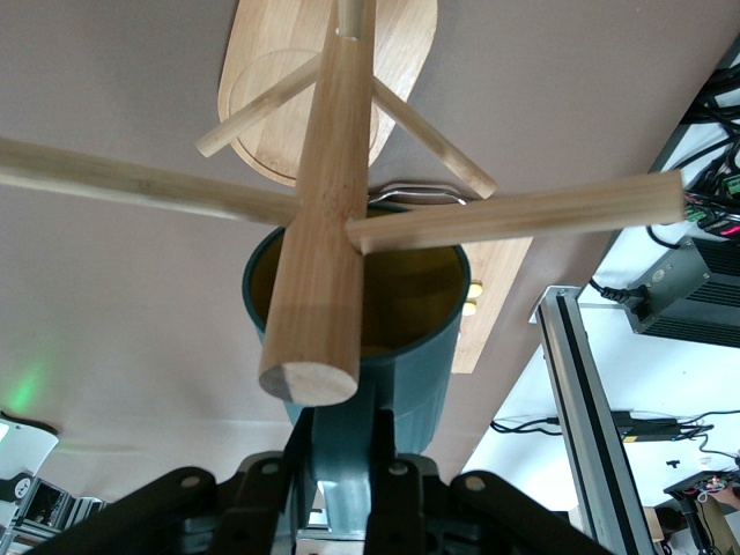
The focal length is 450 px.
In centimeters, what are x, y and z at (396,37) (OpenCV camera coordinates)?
(1.5, -17.0, 30.9)

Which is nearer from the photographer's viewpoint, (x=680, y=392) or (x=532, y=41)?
(x=532, y=41)

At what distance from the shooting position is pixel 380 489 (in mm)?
108

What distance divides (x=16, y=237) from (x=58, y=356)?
0.29 metres

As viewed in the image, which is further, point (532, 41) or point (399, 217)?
point (532, 41)

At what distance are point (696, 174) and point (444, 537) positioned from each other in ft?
1.47

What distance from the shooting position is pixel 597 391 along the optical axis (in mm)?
468

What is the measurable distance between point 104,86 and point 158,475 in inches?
46.92

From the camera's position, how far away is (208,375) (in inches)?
29.49

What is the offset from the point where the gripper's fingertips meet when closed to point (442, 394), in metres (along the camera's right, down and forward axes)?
(0.036, -0.020, 0.005)

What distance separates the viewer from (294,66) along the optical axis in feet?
1.07

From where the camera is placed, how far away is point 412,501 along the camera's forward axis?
0.10m

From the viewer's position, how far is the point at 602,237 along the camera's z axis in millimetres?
473

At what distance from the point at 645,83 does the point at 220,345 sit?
0.60 m

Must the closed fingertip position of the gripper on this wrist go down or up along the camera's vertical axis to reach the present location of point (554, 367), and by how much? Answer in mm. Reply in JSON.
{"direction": "down", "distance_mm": 33}

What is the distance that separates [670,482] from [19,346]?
1526 millimetres

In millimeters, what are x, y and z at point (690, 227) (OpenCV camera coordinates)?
(338, -59, 473)

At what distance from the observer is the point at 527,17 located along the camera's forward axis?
12.13 inches

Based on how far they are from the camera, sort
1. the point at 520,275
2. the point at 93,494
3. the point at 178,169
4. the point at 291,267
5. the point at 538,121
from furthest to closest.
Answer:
1. the point at 93,494
2. the point at 520,275
3. the point at 178,169
4. the point at 538,121
5. the point at 291,267

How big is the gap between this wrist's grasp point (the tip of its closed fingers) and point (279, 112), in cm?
28.6

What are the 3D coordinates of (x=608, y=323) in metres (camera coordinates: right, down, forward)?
(0.323, 0.056, 0.613)

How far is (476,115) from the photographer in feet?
1.20

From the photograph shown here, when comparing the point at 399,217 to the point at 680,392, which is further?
the point at 680,392

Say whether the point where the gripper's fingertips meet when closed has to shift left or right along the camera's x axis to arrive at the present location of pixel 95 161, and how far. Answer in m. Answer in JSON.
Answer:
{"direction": "left", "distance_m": 0.054}

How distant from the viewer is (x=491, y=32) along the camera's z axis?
31.6 cm

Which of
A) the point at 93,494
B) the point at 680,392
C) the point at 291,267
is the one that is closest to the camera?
the point at 291,267

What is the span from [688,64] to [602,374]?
0.53m
